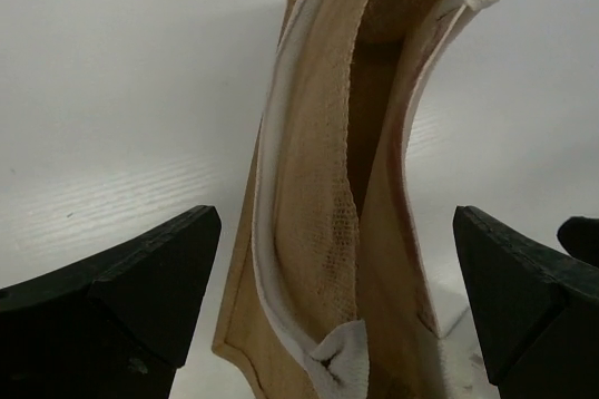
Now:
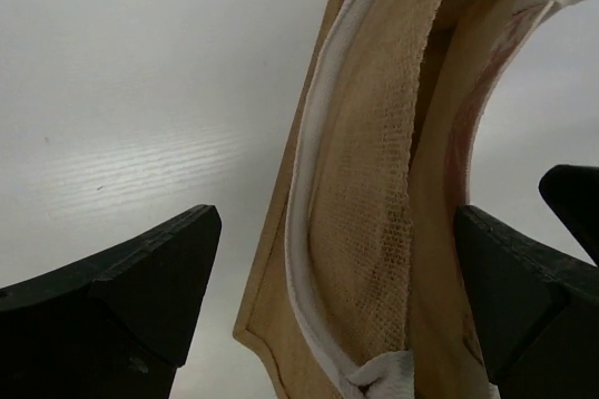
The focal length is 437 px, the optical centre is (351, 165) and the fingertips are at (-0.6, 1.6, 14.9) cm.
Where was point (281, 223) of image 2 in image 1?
[250, 233]
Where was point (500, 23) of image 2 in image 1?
[428, 29]
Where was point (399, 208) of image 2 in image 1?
[341, 193]
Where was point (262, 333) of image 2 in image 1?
[240, 345]
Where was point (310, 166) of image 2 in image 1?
[272, 172]
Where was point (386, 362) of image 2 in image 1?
[342, 333]
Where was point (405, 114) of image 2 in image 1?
[341, 109]
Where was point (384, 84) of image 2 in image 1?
[325, 87]
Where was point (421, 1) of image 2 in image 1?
[351, 12]
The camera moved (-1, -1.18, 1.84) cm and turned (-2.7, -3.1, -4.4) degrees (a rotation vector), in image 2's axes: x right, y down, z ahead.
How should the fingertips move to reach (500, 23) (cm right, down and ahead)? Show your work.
Same point in image 1: (428, 29)
Lens distortion: small
Corrected for the turn = (428, 29) rotated by (2.7, 3.1, 4.4) degrees = (465, 12)
Disparity in x = 465 − 500 = -35 px
Pixels from centre = 465 − 351 = 114 px
Depth = (focal length × move right − pixels from centre × move ahead) / disparity = (437 × (-1) − 114 × 1.84) / (-35) = (-437 − 209.76) / (-35) = -646.76 / (-35) = 18.5 cm
Right of the camera = (x − centre x) × depth / focal length = (500 − 351) × 18.5 / 437 = 6.3 cm
Down from the camera = (y − centre y) × depth / focal length = (23 − 165) × 18.5 / 437 = -6.0 cm
Offset = (right, down, depth) − fingertips = (6.3, -6.0, 18.5) − (-0.6, 1.6, 14.9) = (6.9, -7.6, 3.6) cm
Would closing now pinch that exact spot? no
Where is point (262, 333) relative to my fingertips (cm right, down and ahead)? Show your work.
Same point in image 1: (240, 345)
Lens distortion: small
Corrected for the turn = (240, 345) rotated by (2.7, 3.1, 4.4) degrees = (254, 311)
Disparity in y = 311 − 333 = -22 px
Pixels from centre = 311 − 165 = 146 px
Depth = (focal length × move down − pixels from centre × move ahead) / disparity = (437 × (-1.18) − 146 × 1.84) / (-22) = (-515.66 − 268.64) / (-22) = -784.3 / (-22) = 35.6 cm
Right of the camera = (x − centre x) × depth / focal length = (262 − 351) × 35.6 / 437 = -7.3 cm
Down from the camera = (y − centre y) × depth / focal length = (333 − 165) × 35.6 / 437 = 13.7 cm
Offset = (right, down, depth) − fingertips = (-7.3, 13.7, 35.6) − (-0.6, 1.6, 14.9) = (-6.7, 12.1, 20.7) cm
Would closing now pinch that exact spot? no
